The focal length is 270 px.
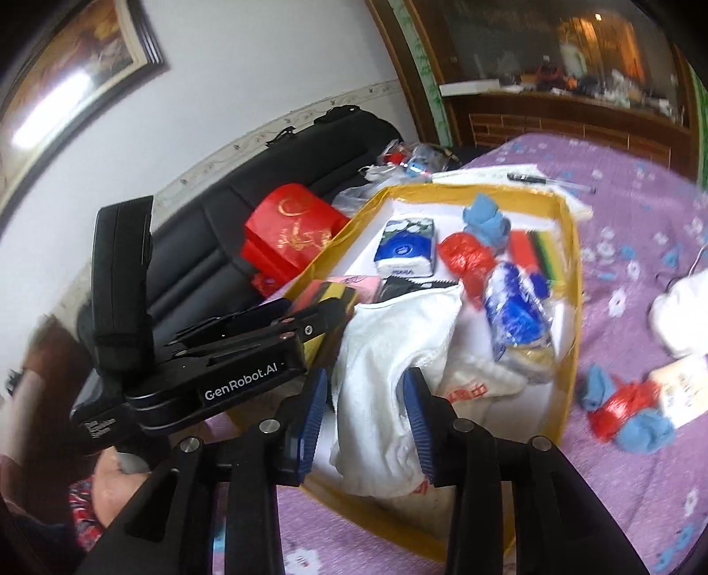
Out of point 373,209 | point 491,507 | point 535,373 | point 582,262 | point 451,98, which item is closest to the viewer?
point 491,507

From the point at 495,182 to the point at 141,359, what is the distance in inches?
17.27

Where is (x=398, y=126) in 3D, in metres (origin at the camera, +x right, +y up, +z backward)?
(0.236, 1.120, -1.445)

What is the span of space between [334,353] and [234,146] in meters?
1.271

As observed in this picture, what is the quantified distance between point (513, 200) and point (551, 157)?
27.7cm

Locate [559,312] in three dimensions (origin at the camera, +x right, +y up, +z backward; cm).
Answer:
(15.7, -0.7, -17.3)

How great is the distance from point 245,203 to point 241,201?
1.8 centimetres

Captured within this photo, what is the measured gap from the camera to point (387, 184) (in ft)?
3.080

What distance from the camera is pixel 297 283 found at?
0.814 ft

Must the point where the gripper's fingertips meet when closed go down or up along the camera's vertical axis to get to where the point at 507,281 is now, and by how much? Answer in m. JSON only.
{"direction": "up", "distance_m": 0.051}

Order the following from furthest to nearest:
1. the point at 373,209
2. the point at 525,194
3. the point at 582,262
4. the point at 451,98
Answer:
the point at 451,98 → the point at 373,209 → the point at 525,194 → the point at 582,262

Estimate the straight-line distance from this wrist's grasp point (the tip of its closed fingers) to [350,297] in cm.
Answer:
8.4

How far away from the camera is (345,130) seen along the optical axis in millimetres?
1101

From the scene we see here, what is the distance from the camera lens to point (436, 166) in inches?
39.63

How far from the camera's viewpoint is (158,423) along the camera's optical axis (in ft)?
0.250

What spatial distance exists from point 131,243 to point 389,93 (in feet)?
6.014

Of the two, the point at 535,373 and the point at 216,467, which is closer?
the point at 216,467

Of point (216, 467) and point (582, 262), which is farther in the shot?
point (582, 262)

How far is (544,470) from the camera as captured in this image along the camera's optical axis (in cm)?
5.3

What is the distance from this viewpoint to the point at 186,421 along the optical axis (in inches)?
3.33

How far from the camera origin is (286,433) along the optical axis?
77 mm

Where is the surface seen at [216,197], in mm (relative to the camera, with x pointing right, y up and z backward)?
(-571, 420, -904)

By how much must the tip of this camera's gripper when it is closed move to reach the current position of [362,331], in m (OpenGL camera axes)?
(0.000, 0.021, -0.025)

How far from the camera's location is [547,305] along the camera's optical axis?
0.567 feet

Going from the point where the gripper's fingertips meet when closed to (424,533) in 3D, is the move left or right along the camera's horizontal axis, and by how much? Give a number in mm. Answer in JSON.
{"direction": "right", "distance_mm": 34}

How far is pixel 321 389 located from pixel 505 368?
112 millimetres
